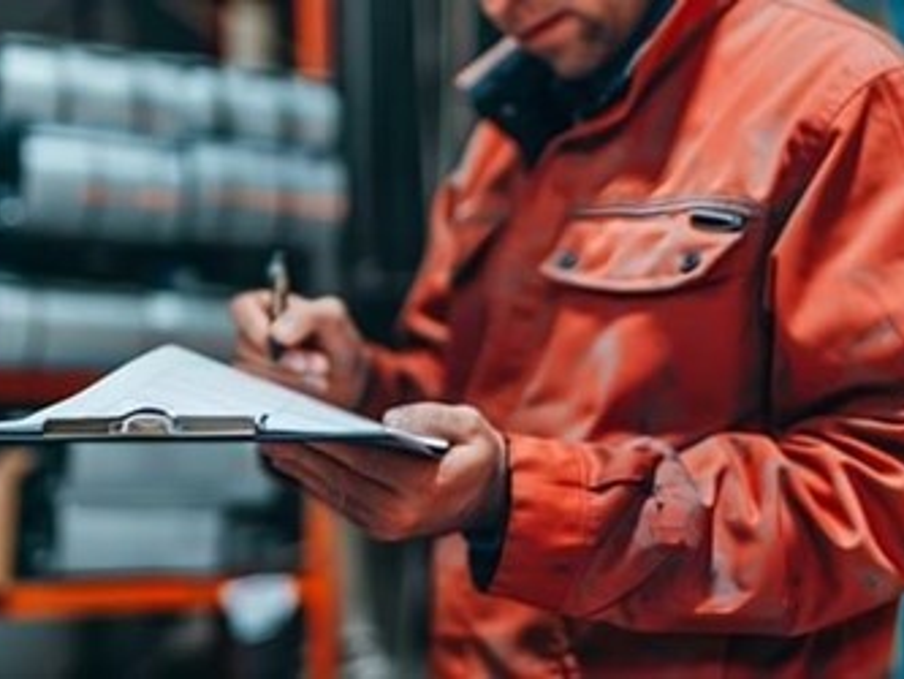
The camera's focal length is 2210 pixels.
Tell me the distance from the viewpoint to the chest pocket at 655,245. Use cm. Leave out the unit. 140
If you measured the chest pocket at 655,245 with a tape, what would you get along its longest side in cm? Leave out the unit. 14
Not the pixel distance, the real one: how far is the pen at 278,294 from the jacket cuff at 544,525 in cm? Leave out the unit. 40
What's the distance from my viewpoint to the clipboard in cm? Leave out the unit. 122
